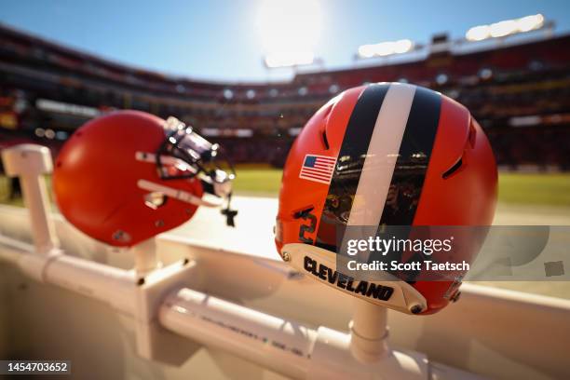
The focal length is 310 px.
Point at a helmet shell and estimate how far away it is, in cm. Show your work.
Position in the image: (116, 180)
Edges: (85, 124), (148, 237)
Apparent span = √((148 - 85)² + (237 - 124)²) = 129 px
Actual span ≈ 22.5 cm
Depth = focal length · actual span / apparent span = 310 · 22.5 / 129 = 54.1 cm
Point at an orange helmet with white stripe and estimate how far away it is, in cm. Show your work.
Position in the image: (384, 187)
Edges: (298, 267), (466, 109)
Apparent span = √((466 - 298)² + (267 - 109)²) = 231 px
Actual span ≈ 25.8 cm
Depth = focal length · actual span / apparent span = 310 · 25.8 / 231 = 34.6 cm
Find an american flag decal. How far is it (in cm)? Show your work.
Position in the image: (318, 169)
Edges: (301, 169), (333, 167)
Apparent span = √((333 - 301)² + (169 - 167)²) = 32 px
Actual span ≈ 3.9 cm
Depth = focal length · actual span / apparent span = 310 · 3.9 / 32 = 37.8 cm
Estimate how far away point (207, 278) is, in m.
0.678
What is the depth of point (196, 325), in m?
0.507
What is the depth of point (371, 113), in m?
0.361
